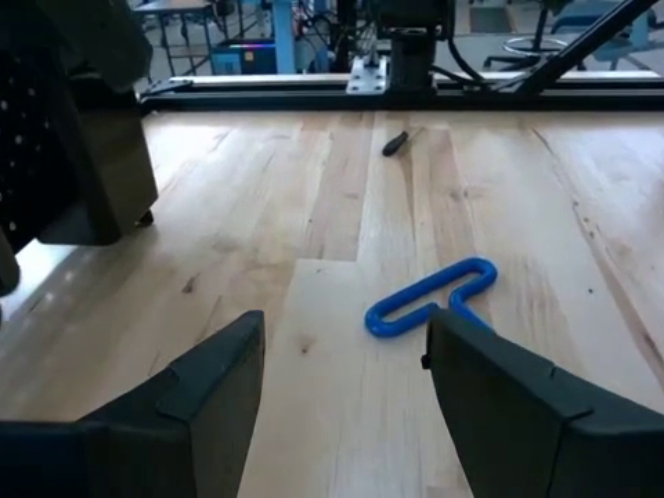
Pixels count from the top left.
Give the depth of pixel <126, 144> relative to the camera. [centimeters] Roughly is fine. about 30 cm
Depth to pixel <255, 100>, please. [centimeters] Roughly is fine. about 60 cm
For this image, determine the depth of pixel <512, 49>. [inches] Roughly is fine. about 130 in
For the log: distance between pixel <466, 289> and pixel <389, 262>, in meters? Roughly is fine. about 0.06 m
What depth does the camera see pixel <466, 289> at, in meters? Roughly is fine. about 0.29 m
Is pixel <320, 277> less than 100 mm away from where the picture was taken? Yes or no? no
